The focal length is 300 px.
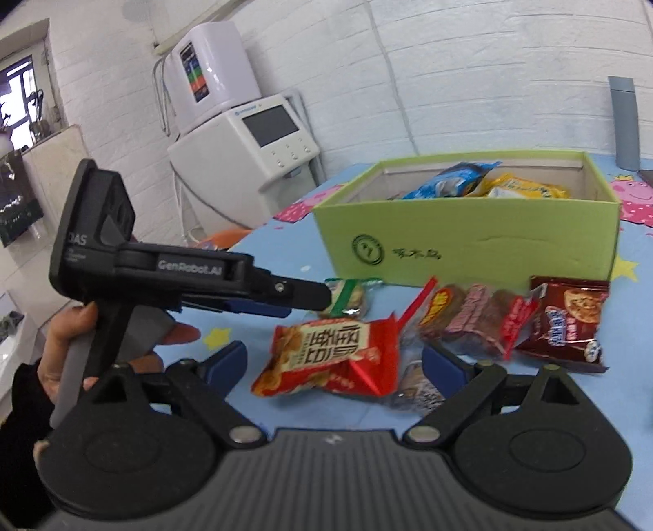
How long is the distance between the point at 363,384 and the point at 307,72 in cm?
84.2

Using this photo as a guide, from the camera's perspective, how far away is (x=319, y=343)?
22.6 cm

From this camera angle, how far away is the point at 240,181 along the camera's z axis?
771 millimetres

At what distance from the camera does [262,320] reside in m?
0.33

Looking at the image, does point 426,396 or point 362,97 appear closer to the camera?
point 426,396

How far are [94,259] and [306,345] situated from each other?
0.16m

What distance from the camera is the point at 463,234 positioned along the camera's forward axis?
23.1cm

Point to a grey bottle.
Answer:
(623, 123)

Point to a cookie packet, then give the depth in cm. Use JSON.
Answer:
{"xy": [567, 327], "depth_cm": 15.8}

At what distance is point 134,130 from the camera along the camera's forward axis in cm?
83.2

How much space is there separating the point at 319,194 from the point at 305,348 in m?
0.53

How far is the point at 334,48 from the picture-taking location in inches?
25.36

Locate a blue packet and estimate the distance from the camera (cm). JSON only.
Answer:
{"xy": [453, 182], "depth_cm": 24.9}

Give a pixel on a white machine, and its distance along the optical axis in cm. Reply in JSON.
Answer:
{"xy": [253, 135], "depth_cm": 69.4}

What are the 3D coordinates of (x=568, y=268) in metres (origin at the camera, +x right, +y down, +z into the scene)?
(0.182, -0.002, 0.189)

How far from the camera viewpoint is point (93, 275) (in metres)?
0.13

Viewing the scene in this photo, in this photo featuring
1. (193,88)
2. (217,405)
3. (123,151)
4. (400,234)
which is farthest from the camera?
(123,151)

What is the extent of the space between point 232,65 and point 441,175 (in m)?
0.72

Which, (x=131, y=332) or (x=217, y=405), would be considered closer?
(x=217, y=405)

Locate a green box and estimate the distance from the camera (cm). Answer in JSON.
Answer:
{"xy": [469, 245], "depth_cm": 23.2}

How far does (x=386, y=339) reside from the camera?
223mm

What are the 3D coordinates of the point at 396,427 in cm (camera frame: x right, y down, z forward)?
(3.9, 10.1, 17.7)

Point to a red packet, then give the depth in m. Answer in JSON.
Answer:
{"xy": [331, 351], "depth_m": 0.215}
